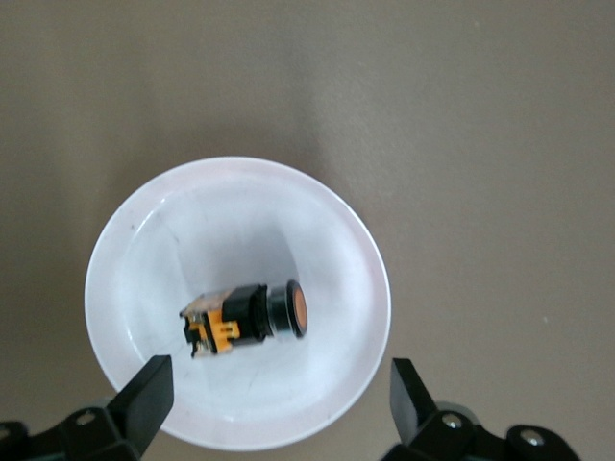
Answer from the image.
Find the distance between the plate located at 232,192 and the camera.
As far as I can tell, the plate located at 232,192 is 23.0 cm from the camera.
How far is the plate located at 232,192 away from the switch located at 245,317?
The segment joining the plate located at 232,192 and the switch located at 245,317 has a length of 7.7 cm.
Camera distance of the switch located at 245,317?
Relative to the camera, the switch located at 245,317 sits at a depth of 20.6 cm.
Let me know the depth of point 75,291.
The estimated depth of point 75,291 from the camera is 24.4 cm.
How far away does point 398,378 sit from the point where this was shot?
In camera coordinates, point 398,378 has a depth of 13.3 cm.
